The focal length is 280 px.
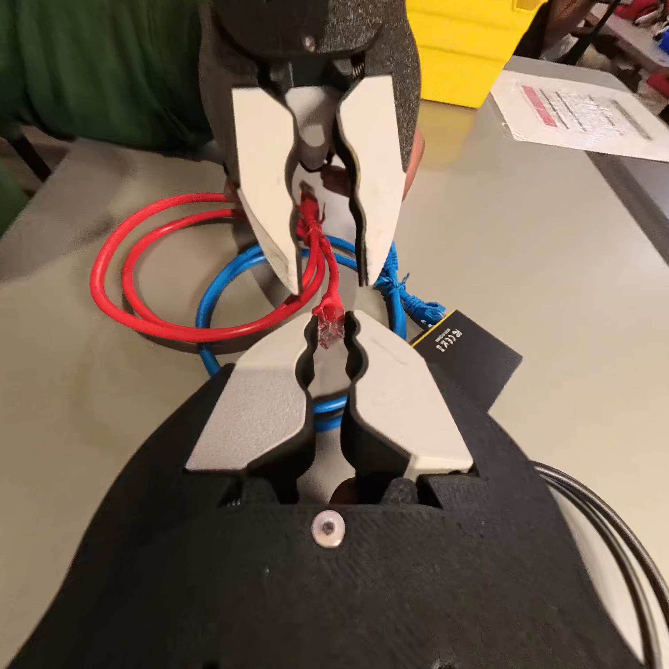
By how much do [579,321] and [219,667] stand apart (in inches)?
11.44

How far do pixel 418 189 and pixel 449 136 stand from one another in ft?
0.408

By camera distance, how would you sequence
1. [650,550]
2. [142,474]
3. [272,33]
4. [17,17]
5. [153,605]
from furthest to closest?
[17,17] → [650,550] → [272,33] → [142,474] → [153,605]

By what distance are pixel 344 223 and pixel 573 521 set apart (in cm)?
25.5

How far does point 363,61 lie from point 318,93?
2.5 cm

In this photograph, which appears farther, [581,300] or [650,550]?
[581,300]

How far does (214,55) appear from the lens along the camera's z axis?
0.122m

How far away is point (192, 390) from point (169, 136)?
236 millimetres

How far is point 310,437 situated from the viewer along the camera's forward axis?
7.6cm

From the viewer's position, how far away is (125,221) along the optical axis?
0.638 ft

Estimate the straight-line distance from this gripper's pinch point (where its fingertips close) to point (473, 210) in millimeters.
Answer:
227

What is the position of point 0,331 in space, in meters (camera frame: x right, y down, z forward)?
(-0.200, -0.002, 0.168)

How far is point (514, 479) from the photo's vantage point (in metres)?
0.061

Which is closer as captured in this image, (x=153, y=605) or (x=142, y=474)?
(x=153, y=605)

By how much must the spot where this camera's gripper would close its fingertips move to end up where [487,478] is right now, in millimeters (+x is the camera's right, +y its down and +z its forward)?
(35, 40, -83)

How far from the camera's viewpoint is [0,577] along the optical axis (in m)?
0.119

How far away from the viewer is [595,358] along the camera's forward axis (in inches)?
8.31

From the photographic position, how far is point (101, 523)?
54mm

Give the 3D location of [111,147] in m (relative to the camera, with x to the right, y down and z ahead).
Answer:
(-0.206, -0.173, 0.259)

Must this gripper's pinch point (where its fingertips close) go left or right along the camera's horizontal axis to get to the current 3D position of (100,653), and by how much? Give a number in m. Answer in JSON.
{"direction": "left", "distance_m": 0.030}

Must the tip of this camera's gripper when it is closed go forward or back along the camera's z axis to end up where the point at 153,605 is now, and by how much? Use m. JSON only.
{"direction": "back", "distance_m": 0.103}

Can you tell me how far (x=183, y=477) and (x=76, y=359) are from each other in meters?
0.159

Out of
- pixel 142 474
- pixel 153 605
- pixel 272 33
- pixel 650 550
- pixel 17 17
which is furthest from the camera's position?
pixel 17 17

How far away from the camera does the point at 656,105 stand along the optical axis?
3.096m

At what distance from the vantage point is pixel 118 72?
214 millimetres

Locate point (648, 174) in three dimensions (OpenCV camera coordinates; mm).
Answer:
(403, -205, 360)

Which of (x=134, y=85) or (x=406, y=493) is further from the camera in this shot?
(x=134, y=85)
